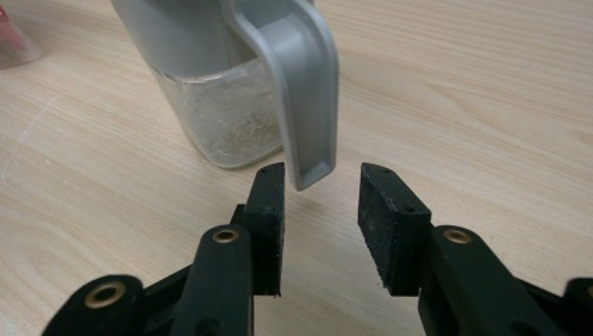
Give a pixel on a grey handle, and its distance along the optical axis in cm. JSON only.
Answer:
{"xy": [297, 77], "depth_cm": 9.4}

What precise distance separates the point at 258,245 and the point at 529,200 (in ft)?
0.495

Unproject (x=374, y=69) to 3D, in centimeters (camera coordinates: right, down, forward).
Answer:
(5.4, -6.7, 20.8)

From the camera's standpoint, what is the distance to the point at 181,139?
0.599ft

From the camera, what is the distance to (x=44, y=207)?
16.2cm

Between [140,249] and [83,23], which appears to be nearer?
[140,249]

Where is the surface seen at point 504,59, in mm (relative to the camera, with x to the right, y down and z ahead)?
(144, -75, 209)

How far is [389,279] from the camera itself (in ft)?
0.254

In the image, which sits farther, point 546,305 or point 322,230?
point 322,230

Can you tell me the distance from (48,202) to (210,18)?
5.66 inches

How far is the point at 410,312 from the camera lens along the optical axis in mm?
129

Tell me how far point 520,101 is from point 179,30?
0.200 metres

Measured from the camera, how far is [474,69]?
20.5cm

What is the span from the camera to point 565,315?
0.190 ft

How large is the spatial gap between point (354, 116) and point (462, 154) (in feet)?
0.211

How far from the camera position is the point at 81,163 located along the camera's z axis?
0.578ft

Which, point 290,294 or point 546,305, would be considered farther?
point 290,294

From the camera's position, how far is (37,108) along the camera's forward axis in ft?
0.659
